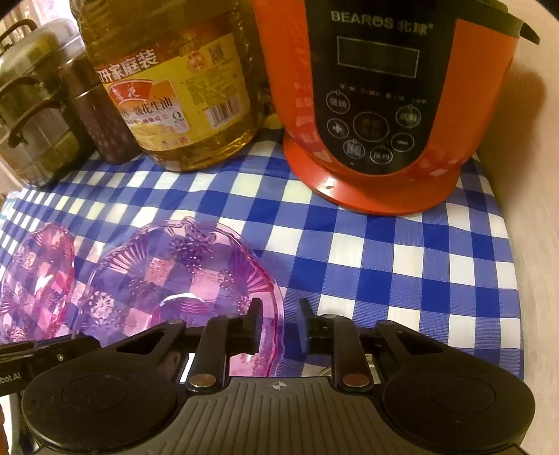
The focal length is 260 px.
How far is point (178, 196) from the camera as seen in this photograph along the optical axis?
278 mm

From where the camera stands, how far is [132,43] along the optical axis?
147mm

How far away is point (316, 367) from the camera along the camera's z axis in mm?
175

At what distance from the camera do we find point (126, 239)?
0.259 meters

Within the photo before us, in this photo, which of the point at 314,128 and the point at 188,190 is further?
the point at 188,190

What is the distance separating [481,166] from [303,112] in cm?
25.0

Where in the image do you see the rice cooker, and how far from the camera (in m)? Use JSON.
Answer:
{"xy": [384, 104], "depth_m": 0.127}

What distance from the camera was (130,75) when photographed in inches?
6.71

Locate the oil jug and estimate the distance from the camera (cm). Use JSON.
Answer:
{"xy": [174, 102], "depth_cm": 20.5}

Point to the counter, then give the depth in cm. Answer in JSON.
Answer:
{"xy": [401, 252], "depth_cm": 21.0}

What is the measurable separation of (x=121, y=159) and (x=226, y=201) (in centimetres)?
22.7

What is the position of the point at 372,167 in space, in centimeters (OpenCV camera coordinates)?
(6.7, -5.4, 17.2)

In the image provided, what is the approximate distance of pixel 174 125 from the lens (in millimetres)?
228

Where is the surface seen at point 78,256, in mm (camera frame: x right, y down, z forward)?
(-253, 17, 261)

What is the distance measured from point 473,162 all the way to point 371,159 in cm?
20.4

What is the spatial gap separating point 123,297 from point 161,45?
9.27 inches

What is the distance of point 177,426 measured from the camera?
40 mm

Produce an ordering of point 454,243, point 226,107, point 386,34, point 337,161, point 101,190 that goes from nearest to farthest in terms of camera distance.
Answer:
point 386,34 < point 337,161 < point 454,243 < point 226,107 < point 101,190

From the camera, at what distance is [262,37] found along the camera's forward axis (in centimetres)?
15.5

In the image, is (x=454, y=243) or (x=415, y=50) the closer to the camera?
(x=415, y=50)
